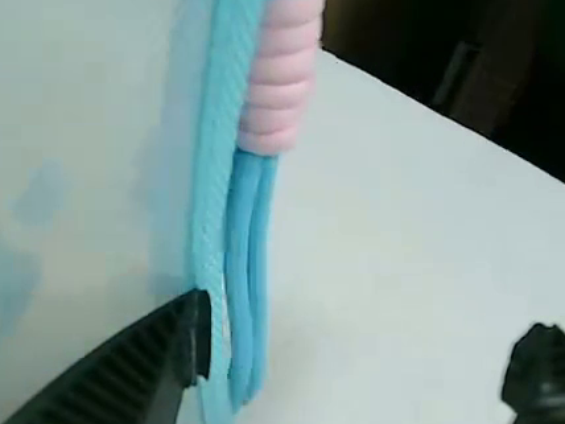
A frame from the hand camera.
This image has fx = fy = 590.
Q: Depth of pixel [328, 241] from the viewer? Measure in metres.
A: approx. 0.268 metres
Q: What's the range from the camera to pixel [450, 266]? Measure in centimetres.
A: approx. 27.4 centimetres
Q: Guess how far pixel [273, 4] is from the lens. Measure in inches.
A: approx. 4.9 inches
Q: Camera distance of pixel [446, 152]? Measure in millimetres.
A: approx. 339 millimetres
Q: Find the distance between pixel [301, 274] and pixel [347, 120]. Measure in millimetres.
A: approx. 123 millimetres
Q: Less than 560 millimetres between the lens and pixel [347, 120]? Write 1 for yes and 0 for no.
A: 1
